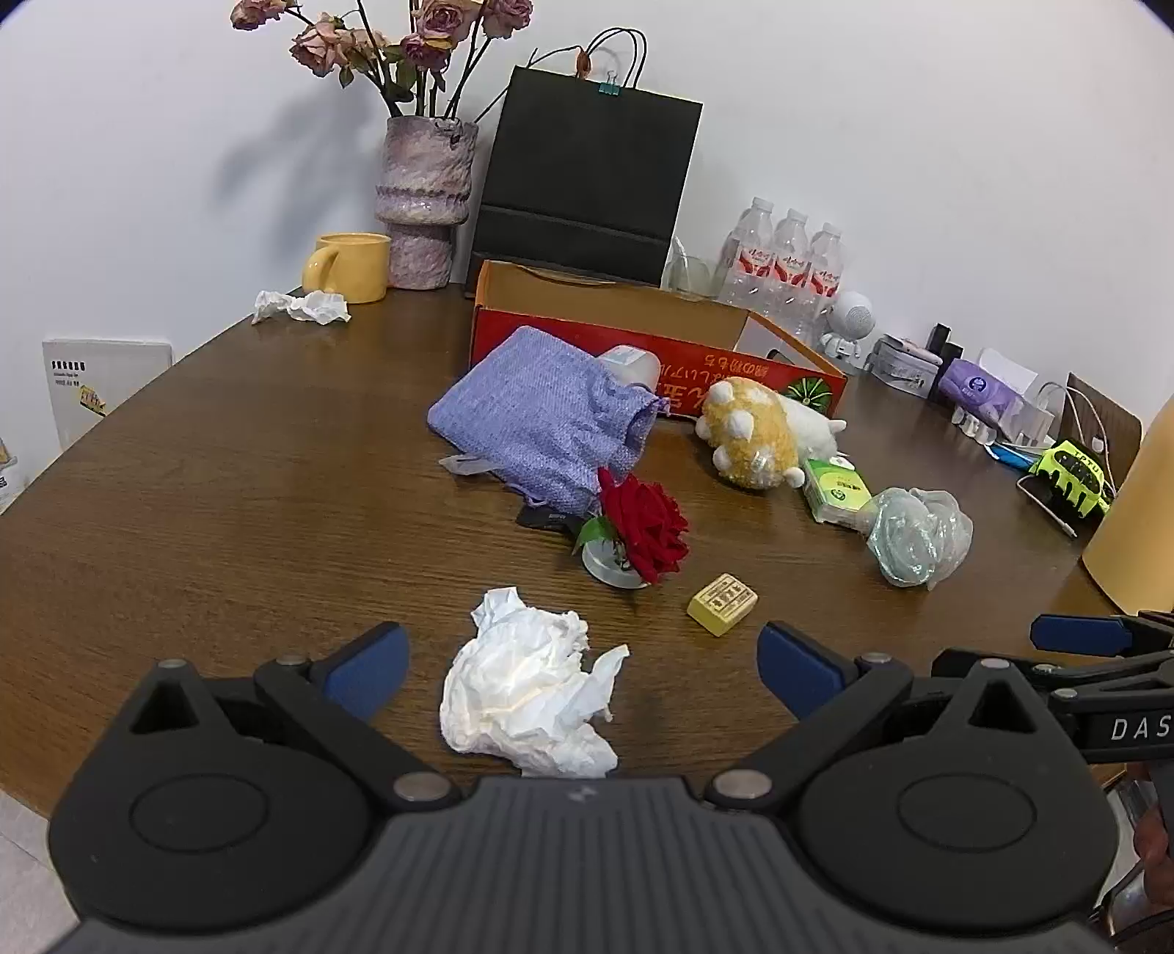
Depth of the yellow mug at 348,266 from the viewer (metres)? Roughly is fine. 0.56 metres
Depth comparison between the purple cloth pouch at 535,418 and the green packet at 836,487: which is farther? the green packet
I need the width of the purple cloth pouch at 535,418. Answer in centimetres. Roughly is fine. 9 centimetres
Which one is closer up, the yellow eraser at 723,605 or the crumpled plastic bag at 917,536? the yellow eraser
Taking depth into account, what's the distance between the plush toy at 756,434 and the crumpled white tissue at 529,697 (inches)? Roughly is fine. 10 inches
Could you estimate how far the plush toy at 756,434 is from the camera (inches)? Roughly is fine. 14 inches
